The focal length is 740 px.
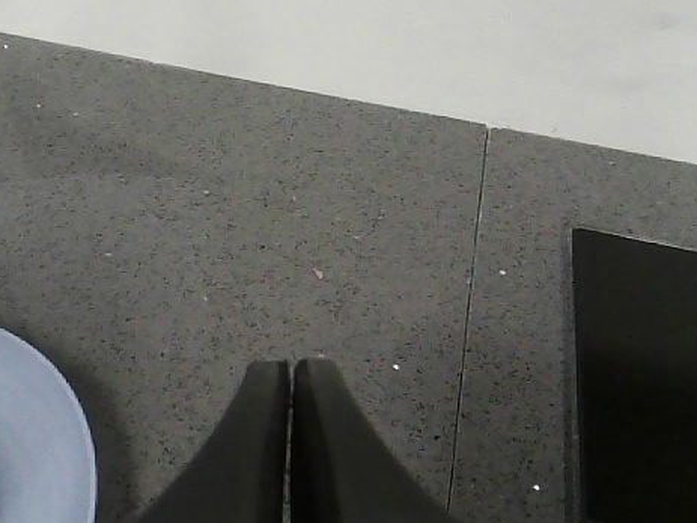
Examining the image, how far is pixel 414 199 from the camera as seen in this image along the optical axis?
50.7cm

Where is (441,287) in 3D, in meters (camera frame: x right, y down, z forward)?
(0.056, 0.016, 0.451)

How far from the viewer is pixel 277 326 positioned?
41.3 centimetres

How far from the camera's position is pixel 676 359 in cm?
43.0

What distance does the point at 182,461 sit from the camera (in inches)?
13.65

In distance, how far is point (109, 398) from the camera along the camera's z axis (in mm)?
366

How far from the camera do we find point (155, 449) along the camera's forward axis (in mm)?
349

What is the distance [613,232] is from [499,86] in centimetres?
13.9

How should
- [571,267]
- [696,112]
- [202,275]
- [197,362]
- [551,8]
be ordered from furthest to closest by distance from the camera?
[696,112] → [551,8] → [571,267] → [202,275] → [197,362]

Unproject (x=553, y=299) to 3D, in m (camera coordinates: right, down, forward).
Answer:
(0.122, 0.022, 0.456)

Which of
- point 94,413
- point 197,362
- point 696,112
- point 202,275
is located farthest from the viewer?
point 696,112

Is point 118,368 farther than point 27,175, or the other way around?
point 27,175

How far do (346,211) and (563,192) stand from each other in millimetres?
157

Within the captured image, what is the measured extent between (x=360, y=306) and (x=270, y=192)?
114 mm

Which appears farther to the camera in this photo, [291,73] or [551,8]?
[291,73]

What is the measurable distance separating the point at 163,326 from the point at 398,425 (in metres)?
0.14

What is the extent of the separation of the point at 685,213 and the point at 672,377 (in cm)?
15.5

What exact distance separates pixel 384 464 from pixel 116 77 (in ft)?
1.80

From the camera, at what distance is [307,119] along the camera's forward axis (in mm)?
560

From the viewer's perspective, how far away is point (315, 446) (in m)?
0.09

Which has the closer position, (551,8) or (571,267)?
(571,267)

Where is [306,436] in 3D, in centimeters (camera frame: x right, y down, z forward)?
(-0.5, 2.2, 9.5)

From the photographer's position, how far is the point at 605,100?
55.4 centimetres
